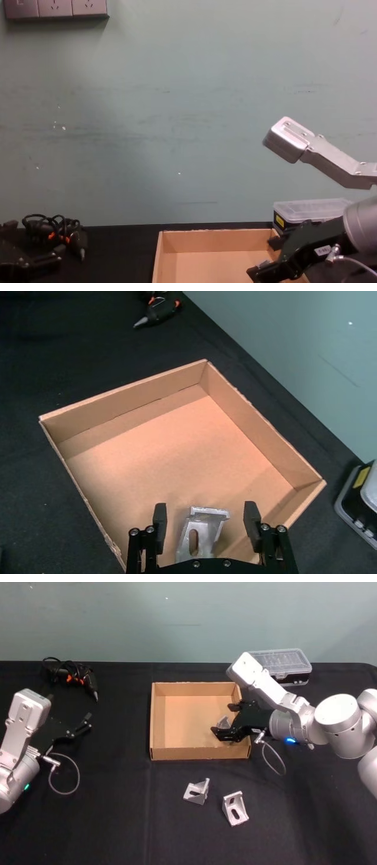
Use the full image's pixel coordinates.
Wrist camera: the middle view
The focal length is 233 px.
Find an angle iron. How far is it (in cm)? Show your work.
Location: (200, 536)
Endpoints: (182, 530), (216, 541)
Size in pixels = sqrt((216 - 182)**2 + (541 - 530)**2) = 36 px
Real size ~ 3.2 cm
Distance from the camera = focal length * real size / size in pixels = 233 * 3.2 / 36 = 20.7 cm
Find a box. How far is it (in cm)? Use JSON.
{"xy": [127, 396], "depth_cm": 24.8}
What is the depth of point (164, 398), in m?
0.296
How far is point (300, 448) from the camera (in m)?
0.311
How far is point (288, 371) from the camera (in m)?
0.645
